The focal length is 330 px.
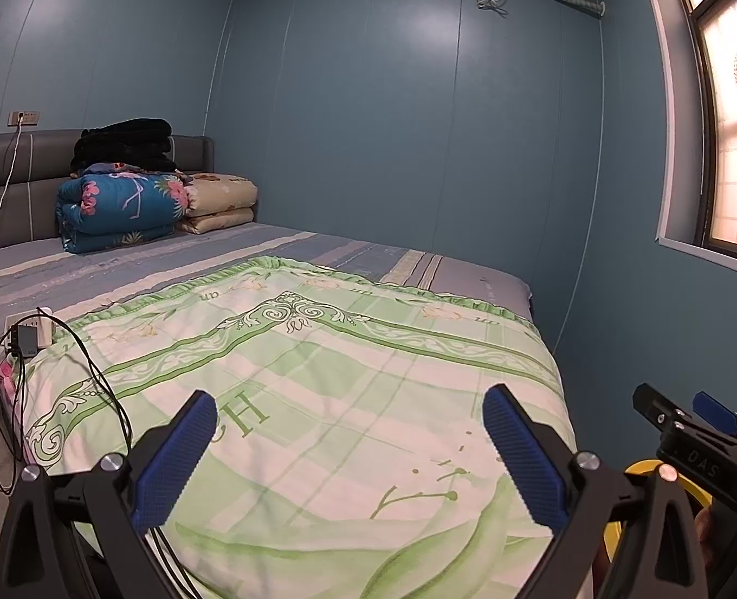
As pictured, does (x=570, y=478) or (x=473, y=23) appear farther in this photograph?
(x=473, y=23)

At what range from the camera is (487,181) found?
1.621 m

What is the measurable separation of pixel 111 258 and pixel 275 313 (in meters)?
0.913

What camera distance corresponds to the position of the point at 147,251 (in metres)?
1.227

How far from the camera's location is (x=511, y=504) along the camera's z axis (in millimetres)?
299

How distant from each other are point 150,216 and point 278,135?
1.068 meters

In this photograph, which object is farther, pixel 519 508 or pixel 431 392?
pixel 431 392

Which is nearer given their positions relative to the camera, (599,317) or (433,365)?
(433,365)

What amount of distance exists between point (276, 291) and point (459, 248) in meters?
1.202

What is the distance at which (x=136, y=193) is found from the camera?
116.3cm

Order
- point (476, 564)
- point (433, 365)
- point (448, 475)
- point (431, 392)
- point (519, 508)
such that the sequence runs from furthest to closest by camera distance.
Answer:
point (433, 365) → point (431, 392) → point (448, 475) → point (519, 508) → point (476, 564)

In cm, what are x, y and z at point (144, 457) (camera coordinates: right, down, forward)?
(-5.9, 4.3, 6.7)

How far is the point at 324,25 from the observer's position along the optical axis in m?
1.635

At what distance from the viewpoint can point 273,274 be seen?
0.996 meters

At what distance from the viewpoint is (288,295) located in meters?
0.846

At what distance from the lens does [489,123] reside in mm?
1524

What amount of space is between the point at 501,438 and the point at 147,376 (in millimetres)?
519

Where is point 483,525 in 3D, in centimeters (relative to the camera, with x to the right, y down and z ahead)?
(12.3, 23.3, 27.3)

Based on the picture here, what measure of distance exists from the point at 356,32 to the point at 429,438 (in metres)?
2.207

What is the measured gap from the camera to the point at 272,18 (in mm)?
1720

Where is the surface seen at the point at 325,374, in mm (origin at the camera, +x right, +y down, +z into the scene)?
(-70, 126, 545)

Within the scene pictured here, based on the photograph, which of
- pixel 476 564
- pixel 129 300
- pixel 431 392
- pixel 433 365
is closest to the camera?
pixel 476 564

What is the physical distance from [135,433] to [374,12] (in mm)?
2328
